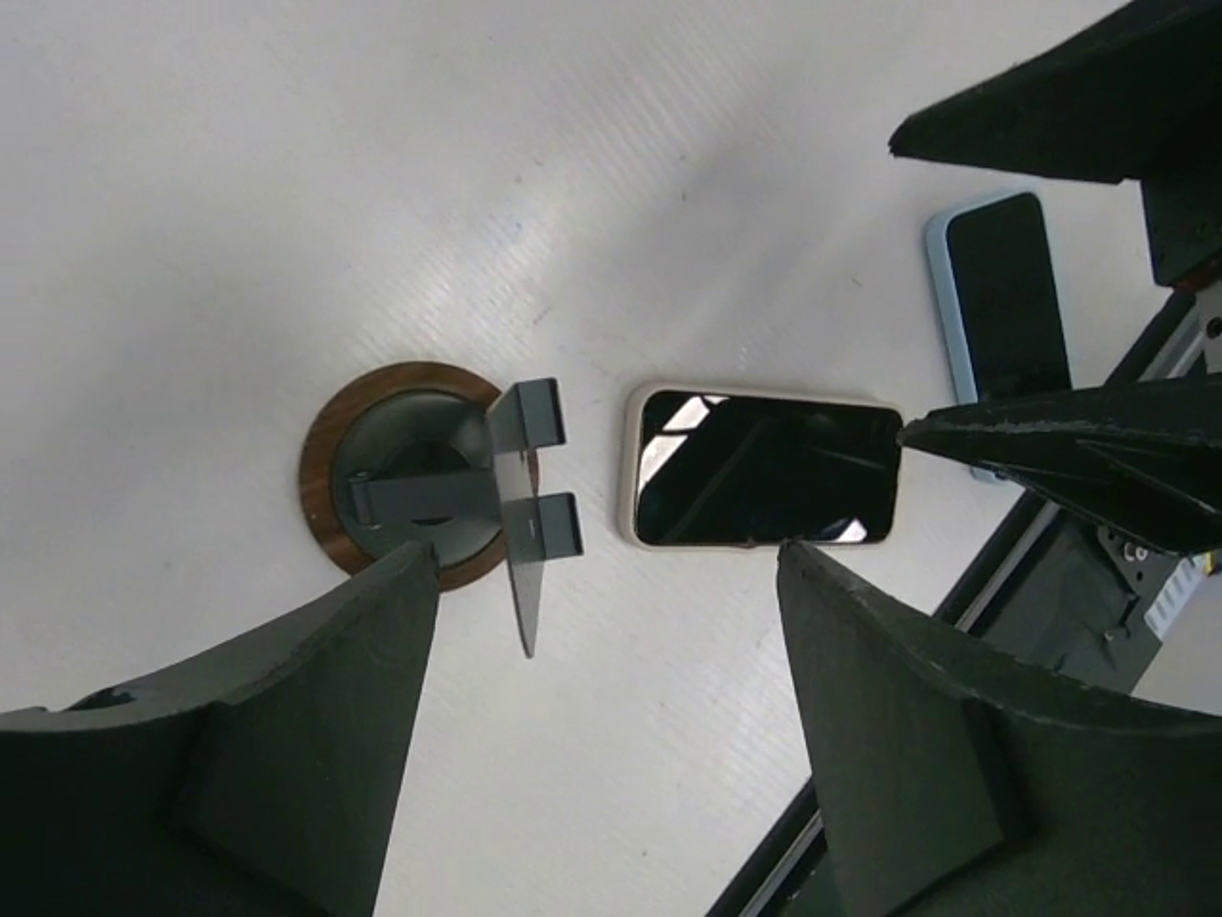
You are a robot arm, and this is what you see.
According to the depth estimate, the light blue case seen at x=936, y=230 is 37.7 cm from the camera.
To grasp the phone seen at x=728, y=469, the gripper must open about 7.0 cm.
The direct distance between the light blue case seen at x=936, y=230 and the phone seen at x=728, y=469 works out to 16.8 cm.
